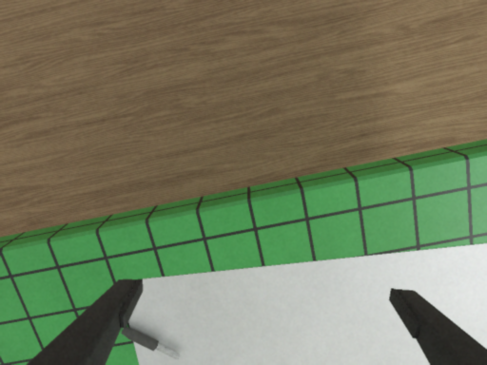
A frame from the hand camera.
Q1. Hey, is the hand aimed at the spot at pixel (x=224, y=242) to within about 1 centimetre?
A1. No.

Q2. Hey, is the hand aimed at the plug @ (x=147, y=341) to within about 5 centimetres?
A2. No.

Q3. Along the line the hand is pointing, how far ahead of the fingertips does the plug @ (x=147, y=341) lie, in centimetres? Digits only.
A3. 8.5

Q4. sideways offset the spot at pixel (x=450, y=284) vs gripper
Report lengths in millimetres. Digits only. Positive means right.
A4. +126

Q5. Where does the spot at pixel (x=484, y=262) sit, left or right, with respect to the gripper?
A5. right

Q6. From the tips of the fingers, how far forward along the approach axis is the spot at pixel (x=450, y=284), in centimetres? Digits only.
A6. 9.1

